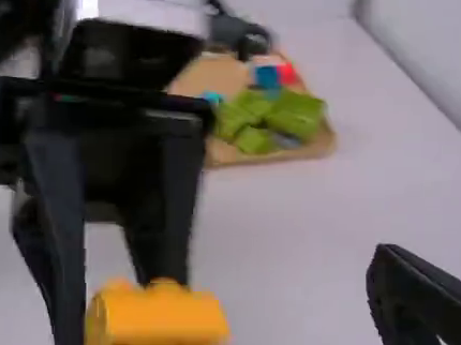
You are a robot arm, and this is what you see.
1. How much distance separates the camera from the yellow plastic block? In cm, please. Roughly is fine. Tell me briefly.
The camera is separated from the yellow plastic block by 10 centimetres.
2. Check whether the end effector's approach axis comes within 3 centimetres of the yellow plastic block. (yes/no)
Yes.
